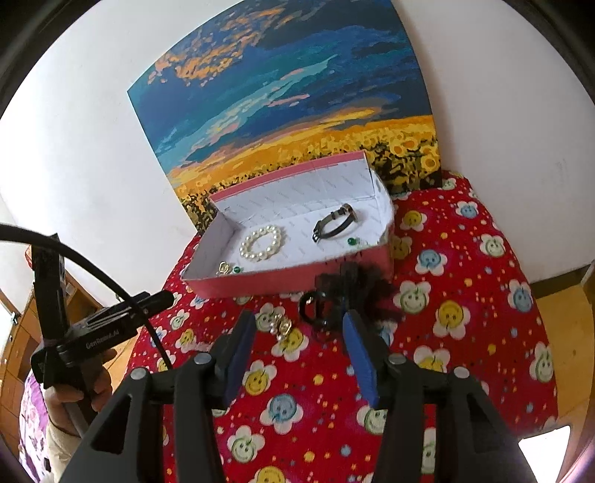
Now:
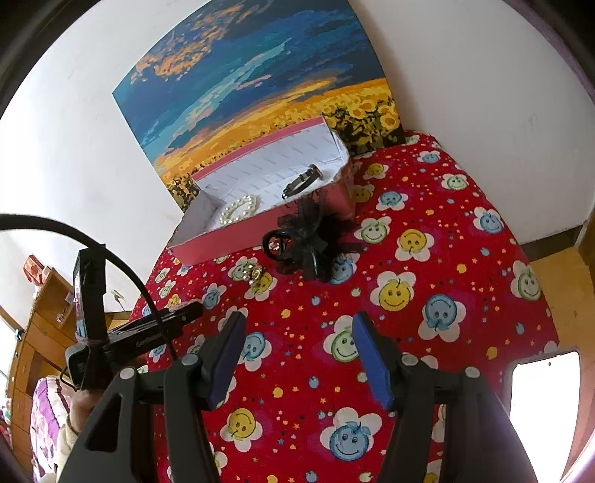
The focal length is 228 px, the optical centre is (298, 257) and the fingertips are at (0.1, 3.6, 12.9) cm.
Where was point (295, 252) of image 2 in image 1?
[330, 315]
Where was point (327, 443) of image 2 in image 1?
out of view
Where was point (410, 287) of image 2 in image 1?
[444, 366]
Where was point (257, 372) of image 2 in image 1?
[287, 435]
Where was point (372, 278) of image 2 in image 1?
[409, 353]
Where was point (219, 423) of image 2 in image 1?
[246, 476]
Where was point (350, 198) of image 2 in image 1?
[391, 258]
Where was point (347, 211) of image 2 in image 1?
[387, 273]
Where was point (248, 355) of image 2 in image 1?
[277, 416]
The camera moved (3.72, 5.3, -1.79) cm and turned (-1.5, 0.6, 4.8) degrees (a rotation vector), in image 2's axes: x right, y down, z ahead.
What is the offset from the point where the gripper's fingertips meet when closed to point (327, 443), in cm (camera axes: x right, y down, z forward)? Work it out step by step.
In image 1: out of view, so can't triangulate
Depth ≈ 11.6 cm
Right of the camera ≈ 1.9 cm
Down from the camera ≈ 12.6 cm
Offset = (right, down, depth) - fingertips = (1.9, 12.6, 11.6) - (0.1, 3.6, 12.9) = (1.8, 9.0, -1.3) cm
If I closed now, would that point be between the fingertips? no
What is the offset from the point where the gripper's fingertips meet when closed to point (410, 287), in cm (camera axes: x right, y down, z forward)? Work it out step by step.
In image 1: (444, 366)
Lens distortion: too large to triangulate
Depth ≈ 17.0 cm
Right of the camera ≈ 9.2 cm
Down from the camera ≈ 2.5 cm
Offset = (right, down, depth) - fingertips = (9.2, 2.5, 17.0) - (0.1, 3.6, 12.9) = (9.1, -1.1, 4.1) cm
If I closed now, would that point be between the fingertips? no
